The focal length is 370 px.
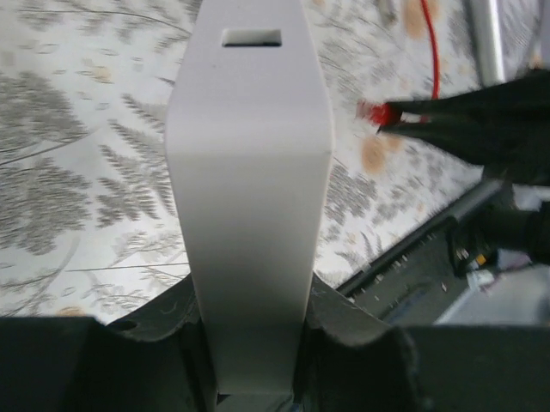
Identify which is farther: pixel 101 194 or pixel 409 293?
pixel 409 293

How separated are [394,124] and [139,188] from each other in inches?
7.00

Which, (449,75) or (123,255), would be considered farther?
(449,75)

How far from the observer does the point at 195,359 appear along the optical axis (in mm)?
74

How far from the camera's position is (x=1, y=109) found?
0.20 m

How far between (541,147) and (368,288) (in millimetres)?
251

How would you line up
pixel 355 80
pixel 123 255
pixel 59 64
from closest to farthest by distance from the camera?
pixel 59 64 < pixel 123 255 < pixel 355 80

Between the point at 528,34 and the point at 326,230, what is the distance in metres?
0.54

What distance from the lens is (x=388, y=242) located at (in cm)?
42.7

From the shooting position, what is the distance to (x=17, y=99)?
20.4 cm

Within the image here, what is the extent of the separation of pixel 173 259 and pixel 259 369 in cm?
18.5

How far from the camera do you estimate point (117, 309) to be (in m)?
0.24

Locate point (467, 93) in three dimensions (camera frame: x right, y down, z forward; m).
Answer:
(0.113, -0.066, 0.223)

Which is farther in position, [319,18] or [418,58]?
[418,58]

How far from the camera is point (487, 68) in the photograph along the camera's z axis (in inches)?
20.43

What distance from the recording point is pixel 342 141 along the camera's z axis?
1.212ft

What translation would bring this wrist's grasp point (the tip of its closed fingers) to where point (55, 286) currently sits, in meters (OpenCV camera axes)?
(-0.128, 0.030, 0.073)

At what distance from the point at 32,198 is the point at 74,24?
109mm

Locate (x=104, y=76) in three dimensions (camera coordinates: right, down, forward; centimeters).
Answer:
(-10.9, -8.3, 23.2)

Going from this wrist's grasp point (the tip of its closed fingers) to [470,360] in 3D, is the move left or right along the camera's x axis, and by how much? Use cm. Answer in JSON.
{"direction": "right", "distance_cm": 2.6}

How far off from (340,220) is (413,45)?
0.750ft

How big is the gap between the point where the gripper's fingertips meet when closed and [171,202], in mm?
136

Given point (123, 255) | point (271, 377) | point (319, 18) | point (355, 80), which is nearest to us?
point (271, 377)

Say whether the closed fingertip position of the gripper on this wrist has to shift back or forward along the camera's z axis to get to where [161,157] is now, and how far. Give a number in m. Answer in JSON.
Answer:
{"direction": "forward", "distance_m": 0.110}

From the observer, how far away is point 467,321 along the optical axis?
555 millimetres

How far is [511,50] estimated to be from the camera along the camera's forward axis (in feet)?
1.93

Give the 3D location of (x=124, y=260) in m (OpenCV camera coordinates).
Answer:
(-0.103, 0.037, 0.247)
